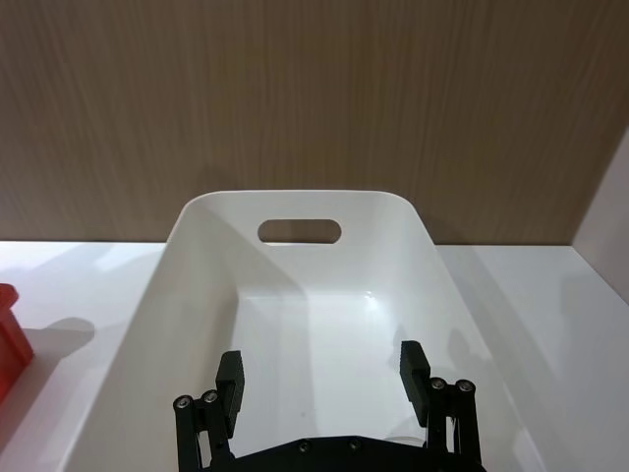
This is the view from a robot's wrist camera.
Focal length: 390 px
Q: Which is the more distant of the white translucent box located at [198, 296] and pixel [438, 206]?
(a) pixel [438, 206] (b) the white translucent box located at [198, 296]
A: a
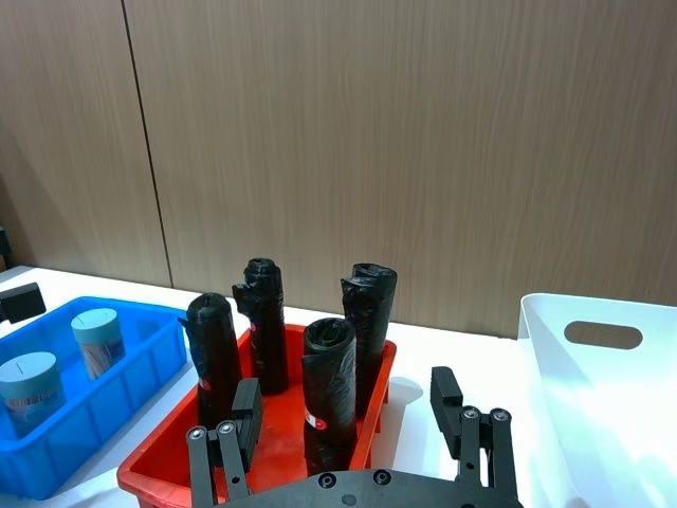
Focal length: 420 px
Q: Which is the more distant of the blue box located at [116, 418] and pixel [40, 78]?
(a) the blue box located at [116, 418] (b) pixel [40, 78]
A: b
